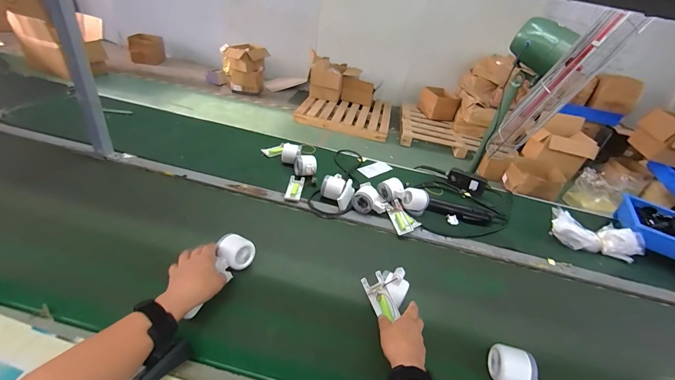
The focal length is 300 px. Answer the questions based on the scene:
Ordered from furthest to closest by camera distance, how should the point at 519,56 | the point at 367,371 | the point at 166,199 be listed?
the point at 519,56, the point at 166,199, the point at 367,371

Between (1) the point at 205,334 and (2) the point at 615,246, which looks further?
(2) the point at 615,246

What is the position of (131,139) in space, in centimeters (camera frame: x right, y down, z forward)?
(-62.1, -15.2, 90.7)

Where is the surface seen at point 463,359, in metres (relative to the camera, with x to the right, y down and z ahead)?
(0.218, 0.294, 0.523)

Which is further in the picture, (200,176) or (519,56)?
(519,56)

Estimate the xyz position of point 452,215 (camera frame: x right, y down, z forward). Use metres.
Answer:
(0.319, 0.070, 0.836)

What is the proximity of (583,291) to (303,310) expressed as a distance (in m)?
0.637

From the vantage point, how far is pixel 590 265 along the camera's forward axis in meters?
0.773

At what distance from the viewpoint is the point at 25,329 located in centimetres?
43.9

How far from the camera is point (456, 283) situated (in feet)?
2.176

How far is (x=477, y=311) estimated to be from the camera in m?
0.611

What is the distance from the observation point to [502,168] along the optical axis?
2.563 metres

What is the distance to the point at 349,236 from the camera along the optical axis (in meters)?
0.727

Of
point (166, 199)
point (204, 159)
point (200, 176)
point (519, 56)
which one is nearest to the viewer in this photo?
point (166, 199)

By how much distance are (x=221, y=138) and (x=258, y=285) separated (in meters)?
0.592

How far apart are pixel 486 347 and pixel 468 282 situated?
0.151 meters

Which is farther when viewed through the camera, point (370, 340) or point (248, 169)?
point (248, 169)

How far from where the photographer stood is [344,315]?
556 mm

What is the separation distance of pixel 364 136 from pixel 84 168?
7.781 feet

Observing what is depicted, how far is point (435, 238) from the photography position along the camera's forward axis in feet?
2.512

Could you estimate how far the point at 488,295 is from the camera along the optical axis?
644mm

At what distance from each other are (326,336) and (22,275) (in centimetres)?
59.3

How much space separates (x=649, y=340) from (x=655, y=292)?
18.9 centimetres
